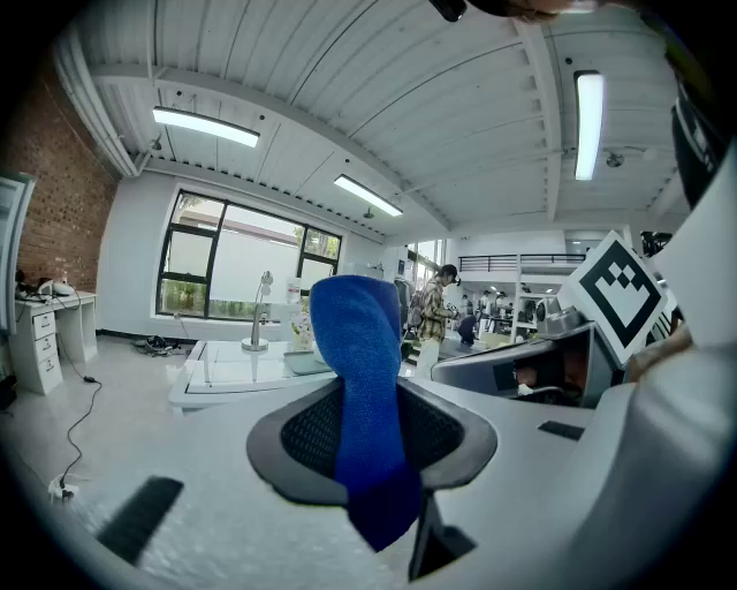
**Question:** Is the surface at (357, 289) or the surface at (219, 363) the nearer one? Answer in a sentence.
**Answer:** It's the surface at (357, 289).

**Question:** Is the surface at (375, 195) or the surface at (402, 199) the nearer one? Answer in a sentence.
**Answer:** It's the surface at (375, 195).

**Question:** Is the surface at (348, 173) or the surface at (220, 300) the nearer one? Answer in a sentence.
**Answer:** It's the surface at (348, 173).

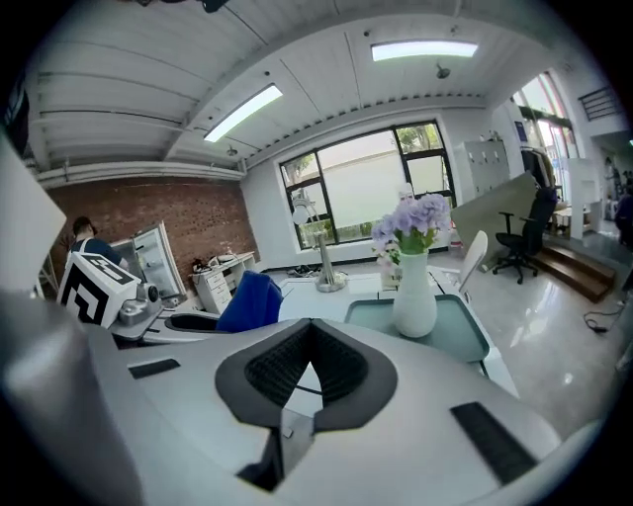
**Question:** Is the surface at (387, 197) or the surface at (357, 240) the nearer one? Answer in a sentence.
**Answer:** It's the surface at (387, 197).

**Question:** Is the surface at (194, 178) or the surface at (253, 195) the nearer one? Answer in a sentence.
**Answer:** It's the surface at (194, 178).

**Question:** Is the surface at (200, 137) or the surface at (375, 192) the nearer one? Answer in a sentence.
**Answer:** It's the surface at (200, 137).

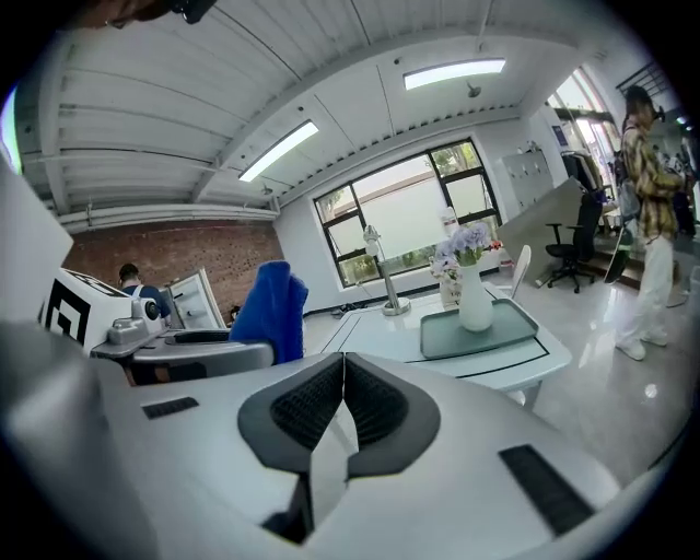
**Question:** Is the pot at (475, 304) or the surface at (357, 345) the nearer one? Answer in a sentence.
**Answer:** It's the pot at (475, 304).

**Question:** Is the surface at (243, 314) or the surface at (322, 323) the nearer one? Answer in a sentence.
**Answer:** It's the surface at (243, 314).

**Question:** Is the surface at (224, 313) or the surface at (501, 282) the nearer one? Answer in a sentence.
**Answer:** It's the surface at (501, 282).

